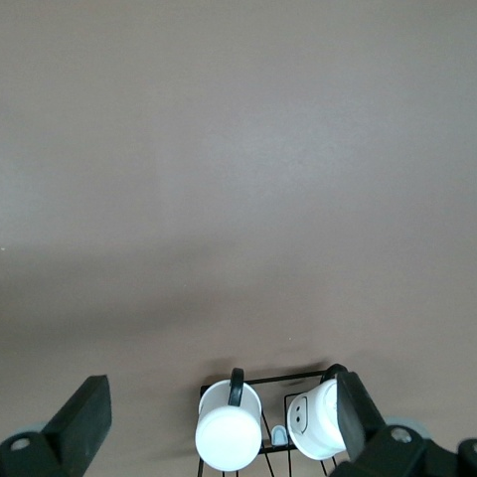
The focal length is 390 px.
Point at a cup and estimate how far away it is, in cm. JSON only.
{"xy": [229, 426], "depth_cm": 49.5}
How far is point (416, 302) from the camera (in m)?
0.637
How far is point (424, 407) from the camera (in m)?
0.662
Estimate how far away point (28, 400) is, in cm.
62.9
